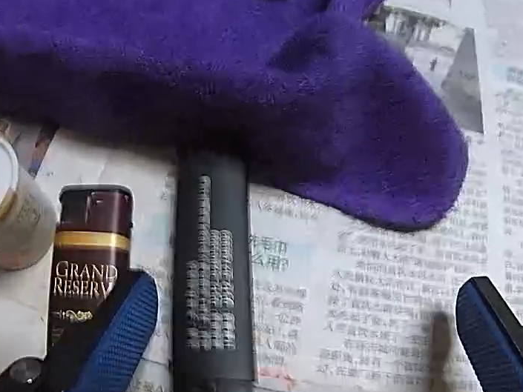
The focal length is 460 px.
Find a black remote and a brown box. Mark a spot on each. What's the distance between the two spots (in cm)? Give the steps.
Black remote: pixel (212, 167), depth ≈ 12.7 cm
Brown box: pixel (92, 241), depth ≈ 11.3 cm
Gap across the image ≈ 3.7 cm
Depth gap = 12.7 - 11.3 = 1.4 cm
Distance = √(gap across the image² + depth gap²) = √(3.7² + 1.4²) = 4.0 cm
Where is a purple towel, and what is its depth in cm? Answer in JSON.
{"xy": [122, 12], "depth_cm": 16.5}
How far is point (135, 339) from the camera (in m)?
0.097
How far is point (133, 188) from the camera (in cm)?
13.3
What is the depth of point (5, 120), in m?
0.138
